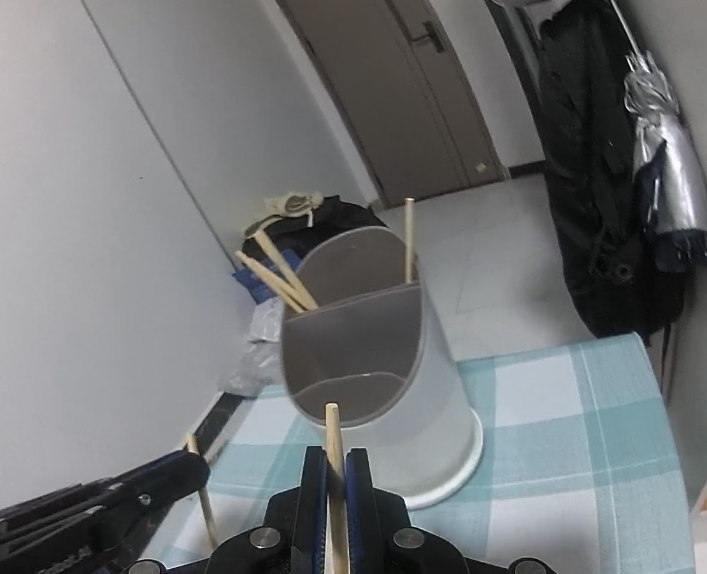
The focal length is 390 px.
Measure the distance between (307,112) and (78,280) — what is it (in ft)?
5.765

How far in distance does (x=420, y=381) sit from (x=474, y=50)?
2.355 m

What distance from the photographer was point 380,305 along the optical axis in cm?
24.7

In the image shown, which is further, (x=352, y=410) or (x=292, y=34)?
(x=292, y=34)

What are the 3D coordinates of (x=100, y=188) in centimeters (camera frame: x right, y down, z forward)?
(-76.7, -34.3, 100.8)

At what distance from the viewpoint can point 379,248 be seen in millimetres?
266

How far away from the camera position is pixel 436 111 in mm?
2233

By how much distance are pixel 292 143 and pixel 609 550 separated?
212.6cm

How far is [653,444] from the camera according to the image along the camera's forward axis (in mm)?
199

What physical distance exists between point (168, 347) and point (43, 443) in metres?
0.503

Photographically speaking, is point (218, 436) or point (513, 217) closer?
point (218, 436)

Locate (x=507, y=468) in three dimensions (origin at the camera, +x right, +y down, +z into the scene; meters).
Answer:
(0.115, 0.127, 0.247)

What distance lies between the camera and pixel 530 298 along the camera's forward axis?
1137mm

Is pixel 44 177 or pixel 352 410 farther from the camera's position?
pixel 44 177

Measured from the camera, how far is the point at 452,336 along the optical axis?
3.701 ft

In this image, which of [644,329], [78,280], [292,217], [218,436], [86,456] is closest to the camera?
[644,329]

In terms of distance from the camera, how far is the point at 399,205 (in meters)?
2.654

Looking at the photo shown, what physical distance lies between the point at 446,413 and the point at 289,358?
0.112 m

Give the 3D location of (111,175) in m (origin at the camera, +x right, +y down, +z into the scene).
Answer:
(-0.755, -0.393, 1.050)

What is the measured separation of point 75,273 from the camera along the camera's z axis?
897 mm

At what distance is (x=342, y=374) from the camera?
0.901ft

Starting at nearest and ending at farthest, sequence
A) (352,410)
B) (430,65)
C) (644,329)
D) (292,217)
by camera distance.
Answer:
(352,410) → (644,329) → (292,217) → (430,65)

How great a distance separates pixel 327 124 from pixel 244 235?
1266 mm
